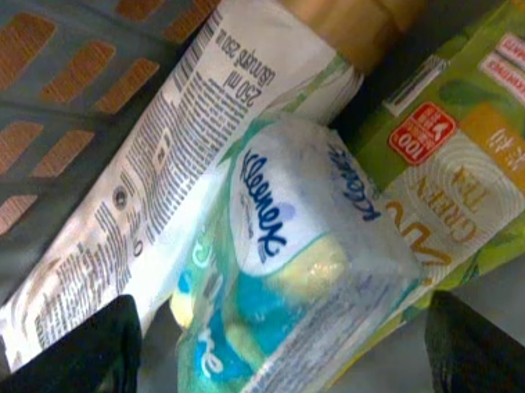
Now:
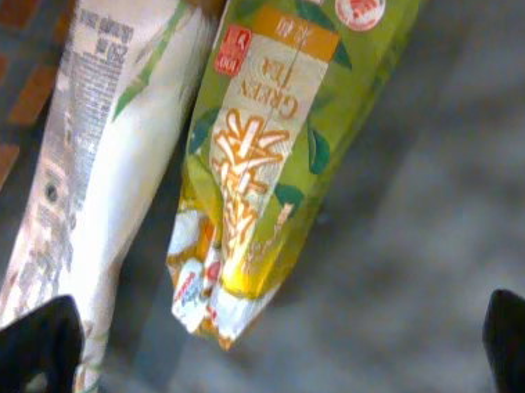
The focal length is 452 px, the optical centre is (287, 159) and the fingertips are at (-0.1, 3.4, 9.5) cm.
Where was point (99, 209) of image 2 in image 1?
[169, 250]
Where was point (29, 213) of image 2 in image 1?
[88, 205]
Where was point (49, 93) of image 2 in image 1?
[143, 87]
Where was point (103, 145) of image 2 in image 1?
[197, 186]
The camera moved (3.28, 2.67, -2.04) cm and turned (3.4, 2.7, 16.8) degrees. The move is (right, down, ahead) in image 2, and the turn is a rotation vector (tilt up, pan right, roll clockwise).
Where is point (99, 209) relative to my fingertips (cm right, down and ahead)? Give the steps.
In image 1: (169, 250)
Lens distortion: small
With the camera's turn undone = (169, 250) rotated by (-3.4, -2.7, -16.8) degrees = (181, 314)
Parallax in y = 314 - 209 = 105 px
Pixels from centre = 314 - 159 = 155 px
Depth = (focal length * move down - pixels from centre * move ahead) / parallax = (452 * 2.67 - 155 * (-2.04)) / 105 = (1206.84 - (-316.2)) / 105 = 1523.04 / 105 = 14.5 cm
Right of the camera = (x - centre x) * depth / focal length = (99 - 287) * 14.5 / 452 = -6.0 cm
Down from the camera = (y - centre y) * depth / focal length = (209 - 159) * 14.5 / 452 = 1.6 cm
Offset = (right, down, depth) - fingertips = (-6.0, 1.6, 14.5) - (-0.1, 3.4, 9.5) = (-5.9, -1.8, 5.0) cm
Between the fingers? no
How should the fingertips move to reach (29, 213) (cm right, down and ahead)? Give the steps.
In image 1: (88, 205)
Lens distortion: small
With the camera's turn undone = (88, 205) rotated by (-3.4, -2.7, -16.8) degrees = (86, 294)
Parallax in y = 294 - 213 = 81 px
Pixels from centre = 294 - 159 = 135 px
Depth = (focal length * move down - pixels from centre * move ahead) / parallax = (452 * 2.67 - 135 * (-2.04)) / 81 = (1206.84 - (-275.4)) / 81 = 1482.24 / 81 = 18.3 cm
Right of the camera = (x - centre x) * depth / focal length = (29 - 287) * 18.3 / 452 = -10.4 cm
Down from the camera = (y - centre y) * depth / focal length = (213 - 159) * 18.3 / 452 = 2.2 cm
Offset = (right, down, depth) - fingertips = (-10.4, 2.2, 18.3) - (-0.1, 3.4, 9.5) = (-10.3, -1.2, 8.8) cm
Between the fingers? no
